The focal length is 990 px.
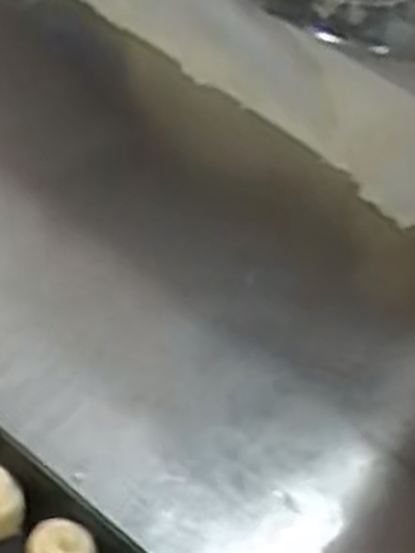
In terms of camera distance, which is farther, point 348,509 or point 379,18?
point 379,18

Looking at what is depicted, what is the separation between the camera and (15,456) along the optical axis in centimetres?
56.5

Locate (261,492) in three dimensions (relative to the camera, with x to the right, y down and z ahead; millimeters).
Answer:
(34, 133, 602)

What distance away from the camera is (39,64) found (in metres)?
0.868

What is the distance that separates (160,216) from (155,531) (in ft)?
0.883

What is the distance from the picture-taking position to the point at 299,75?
0.782 m

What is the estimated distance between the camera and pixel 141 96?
2.765ft

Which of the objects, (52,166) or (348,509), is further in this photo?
(52,166)

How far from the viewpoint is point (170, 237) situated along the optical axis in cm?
74.6

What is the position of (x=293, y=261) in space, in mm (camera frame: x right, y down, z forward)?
(60, -10, 716)

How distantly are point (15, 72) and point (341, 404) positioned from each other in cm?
42.0

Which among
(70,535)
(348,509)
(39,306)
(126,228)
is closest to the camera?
(70,535)

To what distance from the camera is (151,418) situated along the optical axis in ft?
2.069

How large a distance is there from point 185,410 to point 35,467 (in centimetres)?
11.5

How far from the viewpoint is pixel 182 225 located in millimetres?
756

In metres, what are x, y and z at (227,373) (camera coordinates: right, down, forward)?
(0.013, 0.064, 0.653)

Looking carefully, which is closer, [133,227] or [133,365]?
[133,365]

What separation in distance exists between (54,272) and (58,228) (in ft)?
0.150

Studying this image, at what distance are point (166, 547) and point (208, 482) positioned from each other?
0.165 feet

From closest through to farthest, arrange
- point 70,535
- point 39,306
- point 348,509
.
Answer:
point 70,535 → point 348,509 → point 39,306

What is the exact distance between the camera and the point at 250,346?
67.0 cm

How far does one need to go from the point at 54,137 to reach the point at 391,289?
0.962ft

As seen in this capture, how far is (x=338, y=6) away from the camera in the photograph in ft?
2.336
